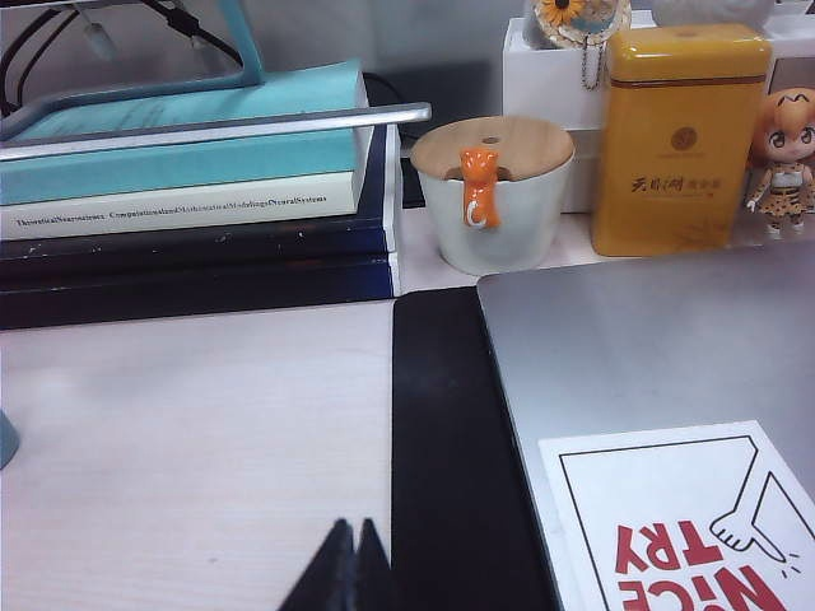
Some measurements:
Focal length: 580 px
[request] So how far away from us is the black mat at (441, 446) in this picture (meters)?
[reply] 0.279 meters
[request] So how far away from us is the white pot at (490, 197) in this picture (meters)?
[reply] 0.338 meters
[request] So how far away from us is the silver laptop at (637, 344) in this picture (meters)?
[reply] 0.299 meters
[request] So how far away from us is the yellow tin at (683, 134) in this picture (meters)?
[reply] 0.332 meters
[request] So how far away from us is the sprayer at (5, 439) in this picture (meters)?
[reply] 0.294 meters
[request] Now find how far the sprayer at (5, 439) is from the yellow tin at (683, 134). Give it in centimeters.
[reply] 39.9 centimeters
